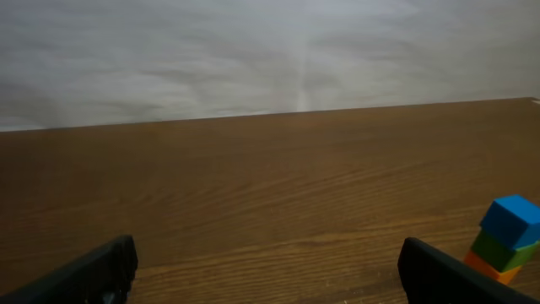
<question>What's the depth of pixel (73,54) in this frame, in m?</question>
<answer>It's roughly 0.503m from the lens.</answer>
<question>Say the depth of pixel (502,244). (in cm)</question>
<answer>Approximately 21.2cm.</answer>
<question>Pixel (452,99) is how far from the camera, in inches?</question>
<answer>About 31.2in from the camera.</answer>
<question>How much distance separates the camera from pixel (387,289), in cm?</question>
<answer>About 27.6cm.</answer>
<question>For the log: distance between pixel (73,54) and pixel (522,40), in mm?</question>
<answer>About 1097mm apart.</answer>
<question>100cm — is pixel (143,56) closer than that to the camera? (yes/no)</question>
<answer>yes</answer>
